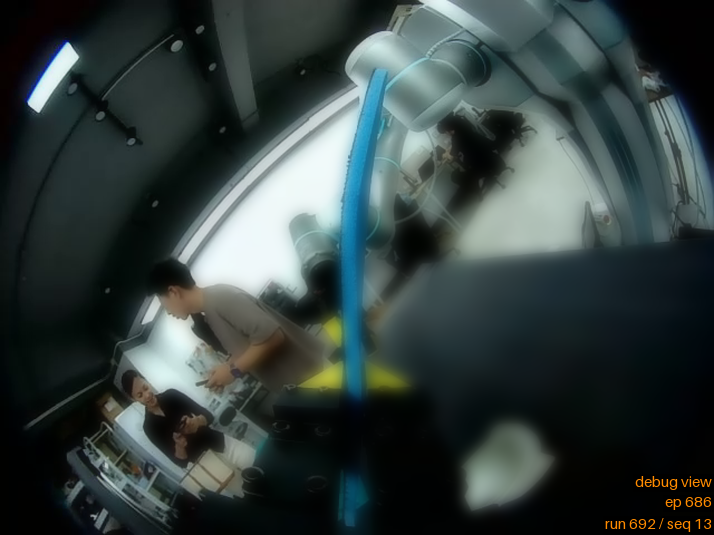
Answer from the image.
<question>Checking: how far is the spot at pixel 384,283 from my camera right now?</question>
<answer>3.28 m</answer>
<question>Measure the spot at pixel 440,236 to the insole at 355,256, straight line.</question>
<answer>3.54 m</answer>
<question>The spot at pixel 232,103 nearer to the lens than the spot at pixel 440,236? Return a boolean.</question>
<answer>true</answer>
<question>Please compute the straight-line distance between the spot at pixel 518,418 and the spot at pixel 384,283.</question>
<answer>3.04 m</answer>
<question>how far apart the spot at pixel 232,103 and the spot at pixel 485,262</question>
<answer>2.85 m</answer>
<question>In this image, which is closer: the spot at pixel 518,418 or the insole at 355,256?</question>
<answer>the insole at 355,256</answer>
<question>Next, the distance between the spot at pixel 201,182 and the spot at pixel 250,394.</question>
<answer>2.81 m</answer>
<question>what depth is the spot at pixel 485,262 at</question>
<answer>0.62 m</answer>
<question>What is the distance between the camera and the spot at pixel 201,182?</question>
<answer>2.44 m</answer>
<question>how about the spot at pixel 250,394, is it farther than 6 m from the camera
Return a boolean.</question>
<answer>false</answer>
